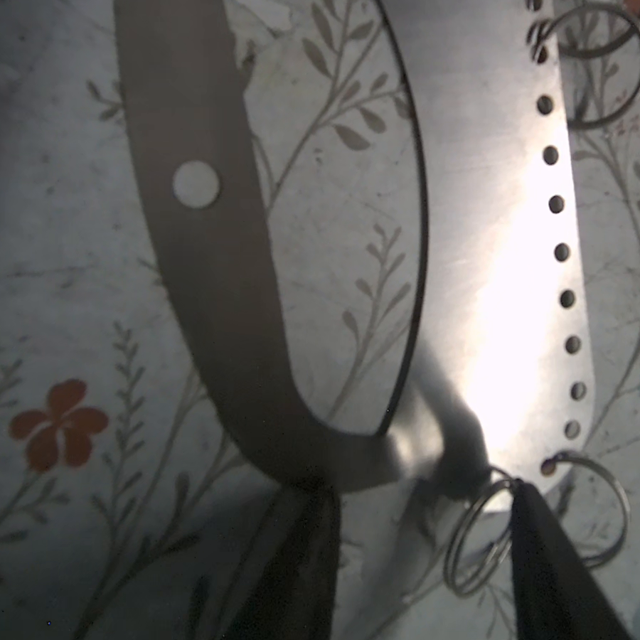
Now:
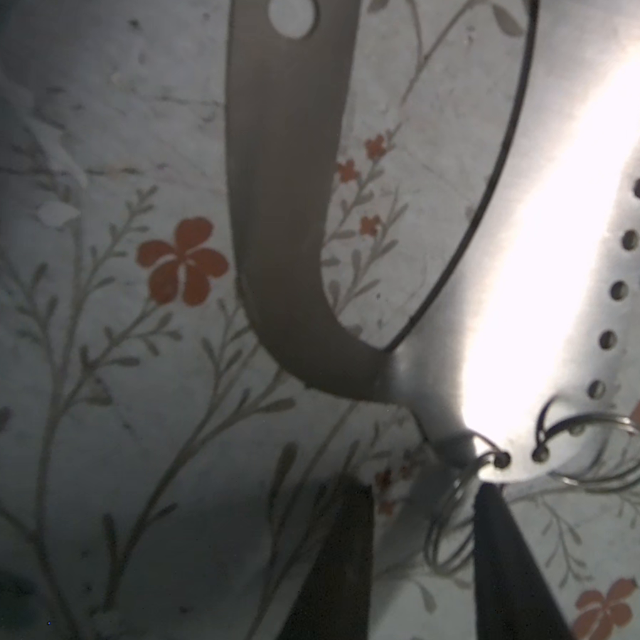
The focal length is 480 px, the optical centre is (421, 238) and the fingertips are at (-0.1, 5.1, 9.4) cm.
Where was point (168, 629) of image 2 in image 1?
out of view
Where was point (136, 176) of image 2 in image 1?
out of view
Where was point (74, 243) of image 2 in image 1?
out of view
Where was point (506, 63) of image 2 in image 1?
[358, 174]
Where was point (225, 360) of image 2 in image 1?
[118, 513]
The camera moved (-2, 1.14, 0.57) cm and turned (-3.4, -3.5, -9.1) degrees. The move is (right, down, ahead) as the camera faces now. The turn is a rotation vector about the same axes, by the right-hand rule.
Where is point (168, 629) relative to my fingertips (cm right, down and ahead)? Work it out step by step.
Match in image 1: out of view, so can't triangulate
Estimated depth ≈ 9.2 cm
Right of the camera ≈ -4.9 cm
Down from the camera ≈ 7.1 cm
Offset = (right, down, depth) − fingertips = (-4.9, 7.1, 9.2) − (-0.1, 5.1, 9.4) = (-4.8, 2.0, -0.2) cm
Between the fingers? maybe
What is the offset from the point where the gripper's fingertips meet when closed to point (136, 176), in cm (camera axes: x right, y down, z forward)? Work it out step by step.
Match in image 1: out of view, so can't triangulate
Estimated depth ≈ 7.8 cm
Right of the camera = (x − centre x) × depth ÷ focal length = (136 − 421) × 7.8 ÷ 480 = -4.6 cm
Down from the camera = (y − centre y) × depth ÷ focal length = (176 − 238) × 7.8 ÷ 480 = -1.0 cm
Offset = (right, down, depth) − fingertips = (-4.6, -1.0, 7.8) − (-0.1, 5.1, 9.4) = (-4.5, -6.1, -1.6) cm
Between the fingers? no
